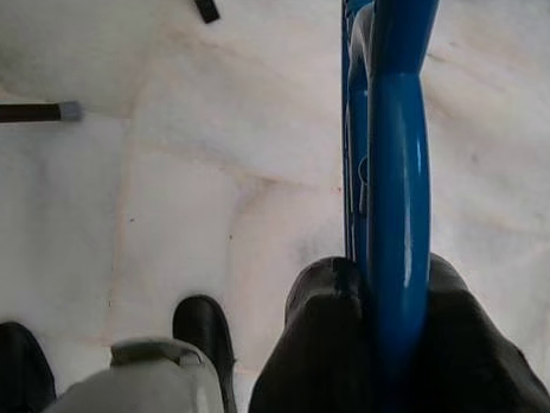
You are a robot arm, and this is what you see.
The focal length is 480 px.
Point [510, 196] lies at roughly 64.5 cm from the camera.
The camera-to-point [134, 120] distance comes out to 65.5 cm.
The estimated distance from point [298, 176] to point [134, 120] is 23.3 cm.
